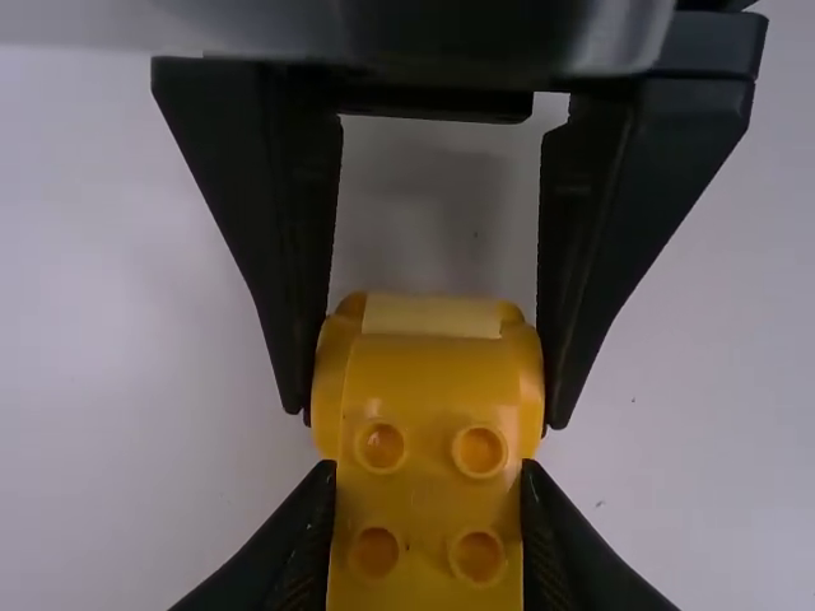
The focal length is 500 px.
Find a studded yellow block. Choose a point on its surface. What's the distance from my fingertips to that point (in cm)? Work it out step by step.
Where the fingertips would meet: at (421, 490), depth ~ 9.5 cm
Studded yellow block: at (428, 393), depth ~ 9.1 cm
Ahead = object depth - fingertip depth = 9.1 - 9.5 = -0.4 cm
Right of the fingertips ~ 0.1 cm
Down from the fingertips ~ -1.9 cm
Total distance = sqrt(ahead**2 + right**2 + down**2) = sqrt((-0.4)**2 + 0.1**2 + (-1.9)**2) = 1.9 cm
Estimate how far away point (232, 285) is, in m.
0.149
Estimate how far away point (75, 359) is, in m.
0.142
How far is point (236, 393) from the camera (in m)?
0.141
